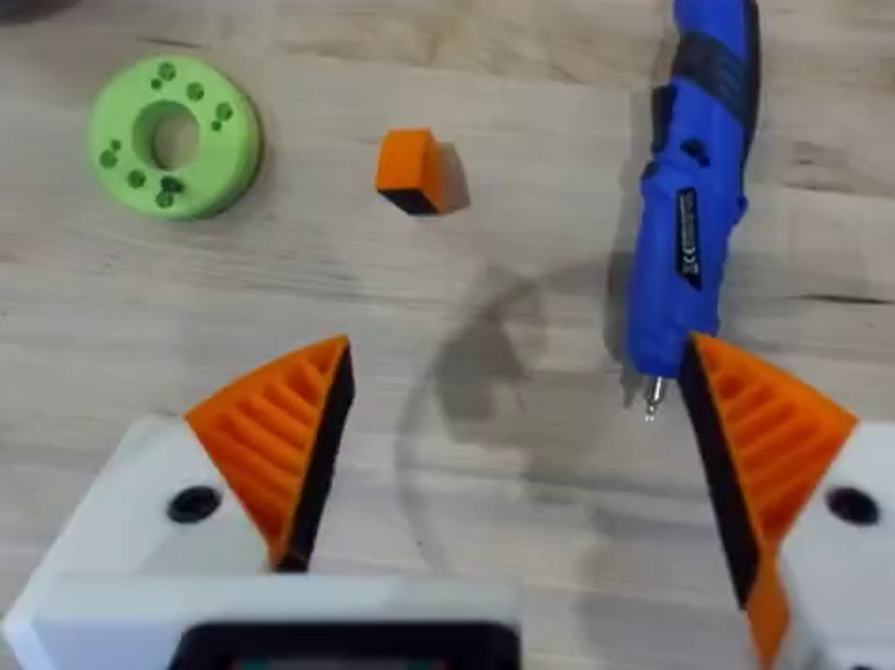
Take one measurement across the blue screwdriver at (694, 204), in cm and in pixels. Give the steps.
True size: about 5.3 cm
Endpoints: (642, 198), (745, 210)
Size in the image = sqrt((745 - 642)^2 + (210 - 198)^2) = 104 px
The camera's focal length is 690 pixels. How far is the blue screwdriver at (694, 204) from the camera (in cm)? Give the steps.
Distance = focal length * true size / size in the image = 690 * 5.3 / 104 = 35.2 cm
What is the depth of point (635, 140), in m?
0.39
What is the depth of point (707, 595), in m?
0.39
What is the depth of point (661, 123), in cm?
36.2
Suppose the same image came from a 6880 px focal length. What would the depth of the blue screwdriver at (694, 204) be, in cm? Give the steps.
Distance = focal length * true size / size in the image = 6880 * 5.3 / 104 = 350.6 cm
